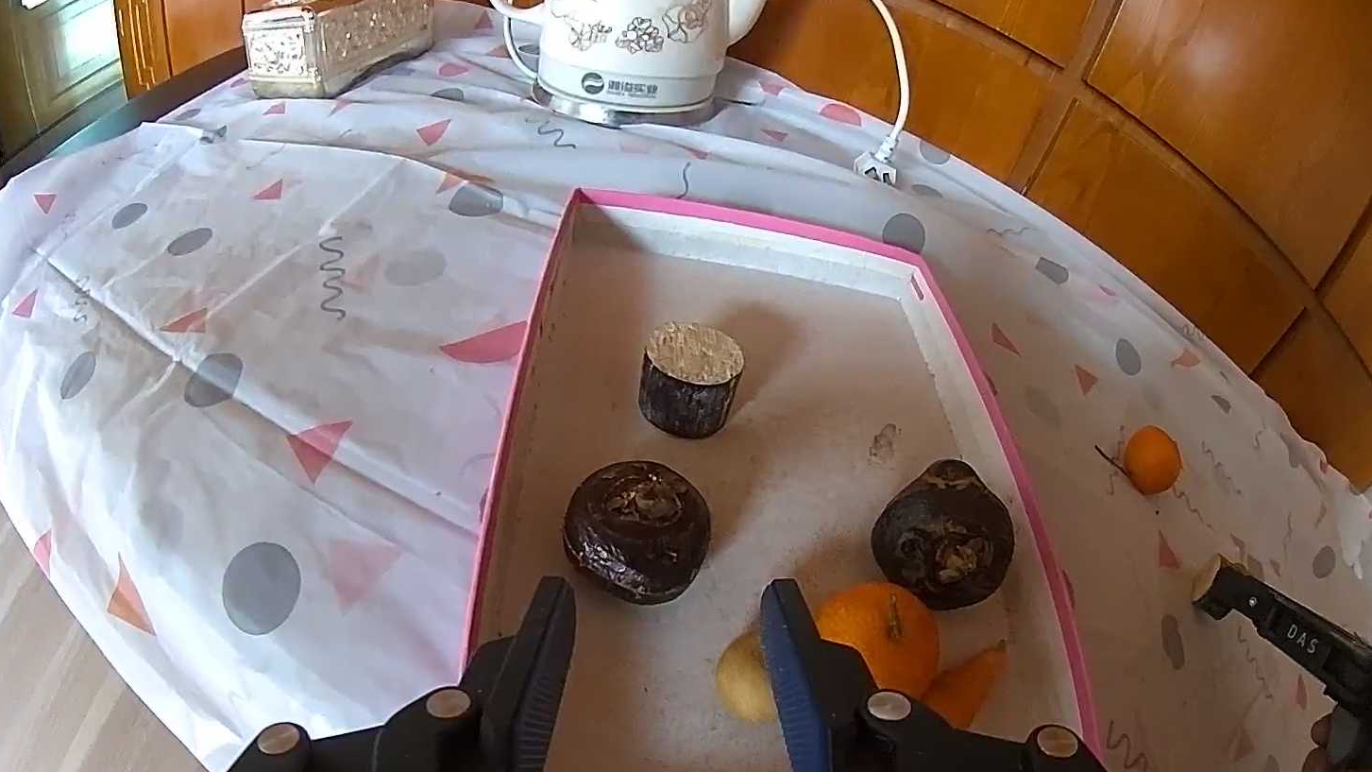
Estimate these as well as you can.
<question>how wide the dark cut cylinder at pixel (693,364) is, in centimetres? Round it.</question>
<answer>3 cm, roughly.</answer>
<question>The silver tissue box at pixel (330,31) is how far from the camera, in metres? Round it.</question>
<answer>I'd estimate 0.33 m.</answer>
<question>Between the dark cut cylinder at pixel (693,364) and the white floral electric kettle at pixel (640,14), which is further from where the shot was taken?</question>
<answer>Farther: the white floral electric kettle</answer>
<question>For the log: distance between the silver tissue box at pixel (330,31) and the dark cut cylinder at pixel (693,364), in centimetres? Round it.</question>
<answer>It comes to 45 cm.</answer>
